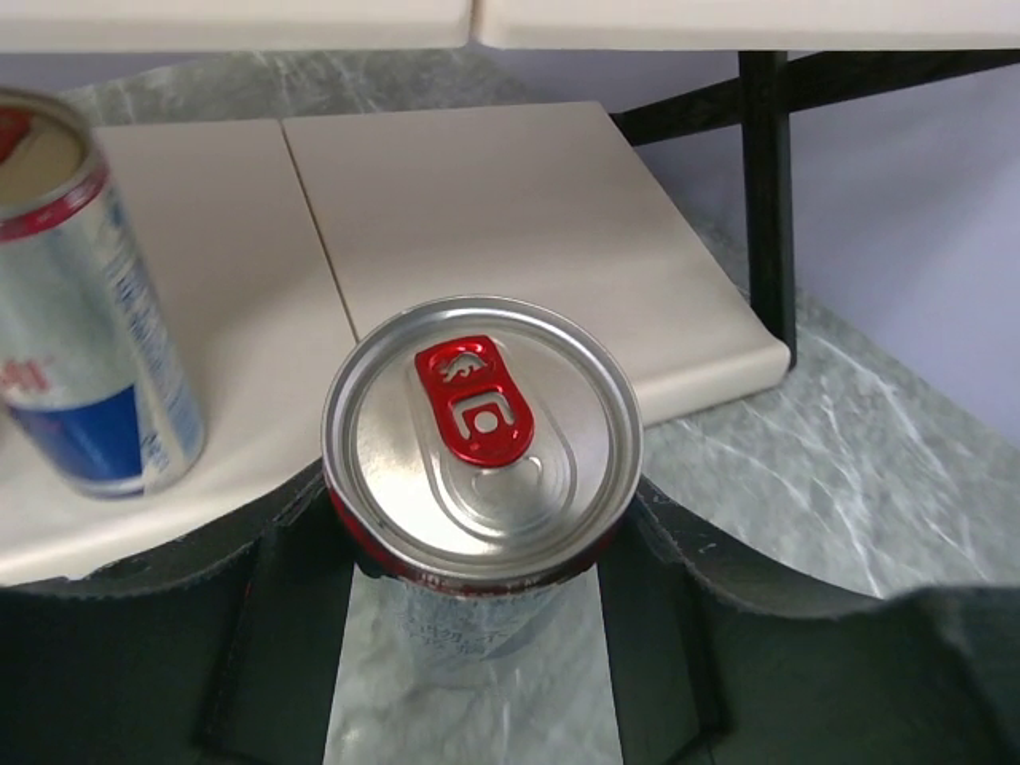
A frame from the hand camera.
the can at pixel [483, 434] aperture needed	5.1 cm
